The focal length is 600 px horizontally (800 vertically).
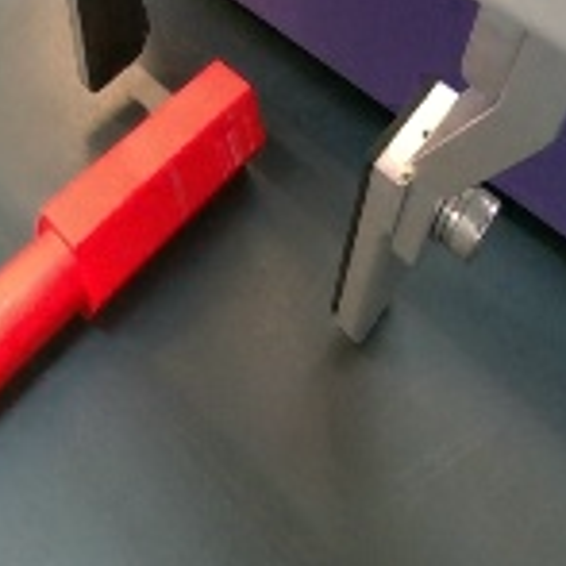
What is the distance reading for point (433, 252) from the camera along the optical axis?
0.510 ft

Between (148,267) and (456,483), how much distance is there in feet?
0.251

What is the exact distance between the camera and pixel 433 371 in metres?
0.139

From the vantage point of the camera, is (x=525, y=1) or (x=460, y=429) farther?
(x=460, y=429)

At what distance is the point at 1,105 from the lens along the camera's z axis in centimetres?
16.4

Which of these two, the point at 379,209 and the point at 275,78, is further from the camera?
the point at 275,78

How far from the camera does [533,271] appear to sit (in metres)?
0.156

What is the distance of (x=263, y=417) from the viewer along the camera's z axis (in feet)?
0.421

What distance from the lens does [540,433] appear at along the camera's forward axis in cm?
13.5

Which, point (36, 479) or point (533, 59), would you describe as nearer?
point (533, 59)

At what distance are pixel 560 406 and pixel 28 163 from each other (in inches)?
5.35

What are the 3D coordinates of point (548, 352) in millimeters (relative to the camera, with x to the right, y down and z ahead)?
(59, 12, 145)

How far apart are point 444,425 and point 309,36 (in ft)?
0.306

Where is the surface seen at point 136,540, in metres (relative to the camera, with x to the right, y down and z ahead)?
(-0.028, 0.037, 0.112)

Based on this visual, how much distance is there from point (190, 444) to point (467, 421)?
0.193 ft

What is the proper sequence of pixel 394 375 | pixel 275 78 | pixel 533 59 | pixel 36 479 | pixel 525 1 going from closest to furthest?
pixel 525 1, pixel 533 59, pixel 36 479, pixel 394 375, pixel 275 78

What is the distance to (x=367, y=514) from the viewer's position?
0.398ft

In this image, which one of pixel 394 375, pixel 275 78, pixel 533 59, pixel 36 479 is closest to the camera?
pixel 533 59

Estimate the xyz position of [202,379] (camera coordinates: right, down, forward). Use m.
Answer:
(-0.018, 0.016, 0.131)

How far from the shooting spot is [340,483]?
0.123 m

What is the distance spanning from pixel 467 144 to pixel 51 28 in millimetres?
137

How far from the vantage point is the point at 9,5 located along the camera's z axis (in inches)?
7.35

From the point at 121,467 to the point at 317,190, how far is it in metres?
0.075
